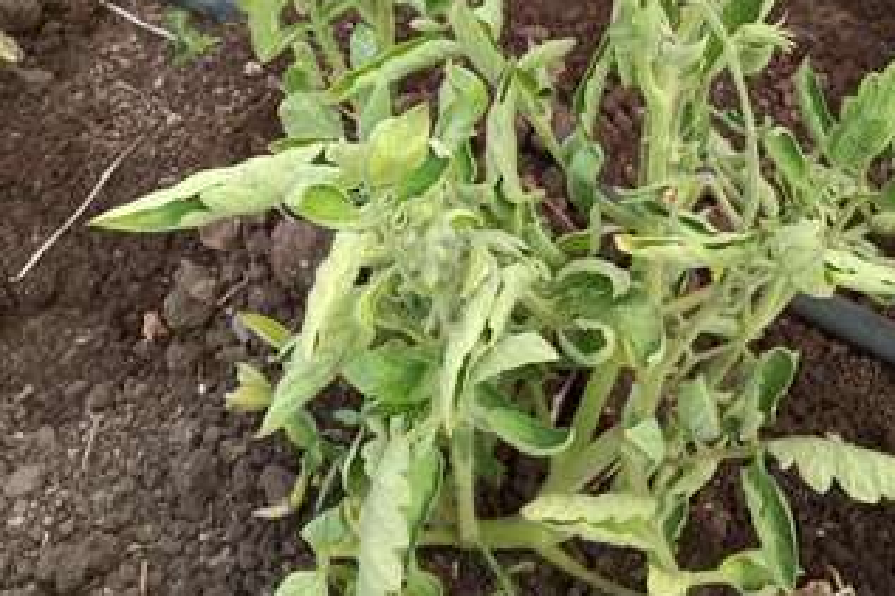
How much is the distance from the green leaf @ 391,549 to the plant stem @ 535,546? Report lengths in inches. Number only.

7.7

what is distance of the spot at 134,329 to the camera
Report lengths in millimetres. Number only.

1363

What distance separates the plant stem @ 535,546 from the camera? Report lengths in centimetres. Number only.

120.1

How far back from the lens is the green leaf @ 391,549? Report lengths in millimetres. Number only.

1015

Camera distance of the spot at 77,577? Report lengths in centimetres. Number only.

126.2

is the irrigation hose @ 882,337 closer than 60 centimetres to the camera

No

